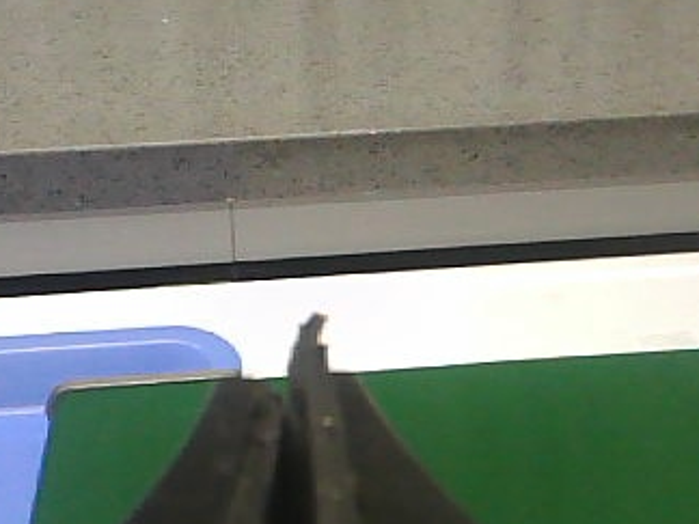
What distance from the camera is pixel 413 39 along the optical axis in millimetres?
695

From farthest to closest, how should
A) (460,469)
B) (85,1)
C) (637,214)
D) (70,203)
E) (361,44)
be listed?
(85,1) → (361,44) → (637,214) → (70,203) → (460,469)

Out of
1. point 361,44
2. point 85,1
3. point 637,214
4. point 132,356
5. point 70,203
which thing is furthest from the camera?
point 85,1

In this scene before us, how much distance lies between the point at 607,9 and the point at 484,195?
20.7 centimetres

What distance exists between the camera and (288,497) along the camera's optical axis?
111mm

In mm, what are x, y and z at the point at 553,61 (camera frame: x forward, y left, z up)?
(656, -125, 124)

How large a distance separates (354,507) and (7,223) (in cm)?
53.9

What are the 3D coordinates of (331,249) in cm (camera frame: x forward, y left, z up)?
(62.1, 1.1, 0.8)

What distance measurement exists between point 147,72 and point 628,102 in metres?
0.290

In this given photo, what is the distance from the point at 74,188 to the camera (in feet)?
1.891

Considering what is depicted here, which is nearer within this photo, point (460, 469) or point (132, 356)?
point (460, 469)

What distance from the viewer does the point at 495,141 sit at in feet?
1.922

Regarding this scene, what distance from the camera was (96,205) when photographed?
1.918ft

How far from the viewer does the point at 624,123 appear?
1.926ft

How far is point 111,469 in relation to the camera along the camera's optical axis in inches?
15.83

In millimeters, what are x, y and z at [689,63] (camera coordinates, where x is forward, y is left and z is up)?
(645, -203, 120)

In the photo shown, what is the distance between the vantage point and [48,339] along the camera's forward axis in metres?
0.523

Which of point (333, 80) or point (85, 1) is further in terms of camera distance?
point (85, 1)

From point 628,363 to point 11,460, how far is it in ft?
0.926

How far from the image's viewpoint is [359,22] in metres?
0.725

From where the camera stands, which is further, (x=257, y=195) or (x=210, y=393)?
(x=257, y=195)

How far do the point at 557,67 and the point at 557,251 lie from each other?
0.112 metres

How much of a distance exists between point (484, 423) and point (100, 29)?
436mm
